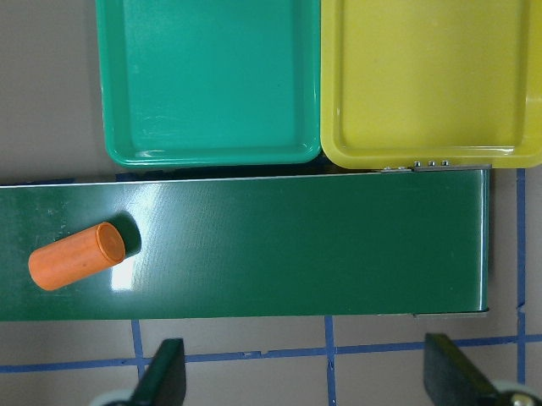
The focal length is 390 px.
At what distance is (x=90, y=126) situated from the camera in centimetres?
47.7

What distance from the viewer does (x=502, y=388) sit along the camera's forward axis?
498 mm

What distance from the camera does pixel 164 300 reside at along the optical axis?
42.4 cm

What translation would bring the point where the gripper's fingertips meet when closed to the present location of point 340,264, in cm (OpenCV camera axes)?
(5.9, 0.7, 25.3)

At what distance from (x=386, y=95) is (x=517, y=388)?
15.99 inches

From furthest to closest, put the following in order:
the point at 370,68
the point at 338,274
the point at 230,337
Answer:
the point at 230,337 > the point at 370,68 > the point at 338,274

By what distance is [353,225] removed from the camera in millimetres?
407

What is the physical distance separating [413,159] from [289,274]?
0.19 meters

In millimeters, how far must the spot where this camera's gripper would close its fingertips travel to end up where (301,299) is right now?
263

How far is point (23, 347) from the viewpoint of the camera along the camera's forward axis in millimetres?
510

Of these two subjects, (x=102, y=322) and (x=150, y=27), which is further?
(x=102, y=322)

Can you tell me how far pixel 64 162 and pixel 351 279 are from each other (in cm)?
36.8

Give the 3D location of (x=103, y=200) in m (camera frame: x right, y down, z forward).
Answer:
(-0.178, -0.003, 0.414)

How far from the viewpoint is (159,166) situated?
45.5 cm

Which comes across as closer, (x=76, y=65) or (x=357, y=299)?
(x=357, y=299)

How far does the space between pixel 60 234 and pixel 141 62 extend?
21.7 cm

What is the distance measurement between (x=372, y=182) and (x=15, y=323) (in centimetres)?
48.1

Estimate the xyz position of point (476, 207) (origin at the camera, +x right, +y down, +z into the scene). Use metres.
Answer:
(0.207, 0.005, 0.400)

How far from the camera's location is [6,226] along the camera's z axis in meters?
0.42

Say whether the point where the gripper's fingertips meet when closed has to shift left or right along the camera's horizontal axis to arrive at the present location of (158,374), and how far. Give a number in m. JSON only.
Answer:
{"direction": "left", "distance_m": 0.046}

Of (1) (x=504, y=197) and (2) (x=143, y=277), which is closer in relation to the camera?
(2) (x=143, y=277)

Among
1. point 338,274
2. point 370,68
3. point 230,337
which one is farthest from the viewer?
point 230,337

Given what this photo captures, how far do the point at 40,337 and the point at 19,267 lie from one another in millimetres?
134

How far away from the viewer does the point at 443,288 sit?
0.41 m

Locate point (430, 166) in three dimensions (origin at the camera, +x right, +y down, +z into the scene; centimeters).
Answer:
(16.0, -3.7, 39.9)

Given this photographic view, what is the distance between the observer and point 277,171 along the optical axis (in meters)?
0.47

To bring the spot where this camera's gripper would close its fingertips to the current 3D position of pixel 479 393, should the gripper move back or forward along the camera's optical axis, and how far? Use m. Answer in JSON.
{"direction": "back", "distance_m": 0.051}
